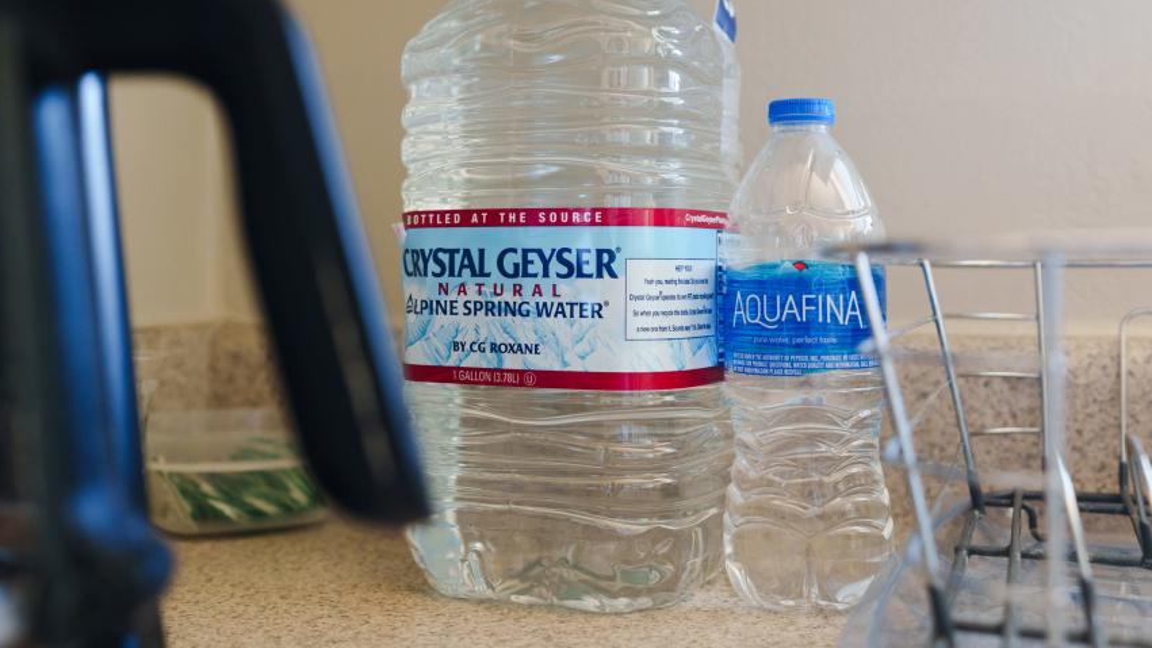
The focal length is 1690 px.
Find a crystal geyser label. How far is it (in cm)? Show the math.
Position in the image: (562, 298)
Edges: (405, 295), (716, 298)
Size in the image = sqrt((716 - 405)^2 + (298 - 295)^2) = 311 px
Actual size ≈ 11.4 cm
Depth = focal length * actual size / size in the image = 1690 * 11.4 / 311 = 61.9 cm
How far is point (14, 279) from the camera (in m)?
0.442
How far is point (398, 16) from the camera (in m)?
0.814
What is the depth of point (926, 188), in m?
0.736
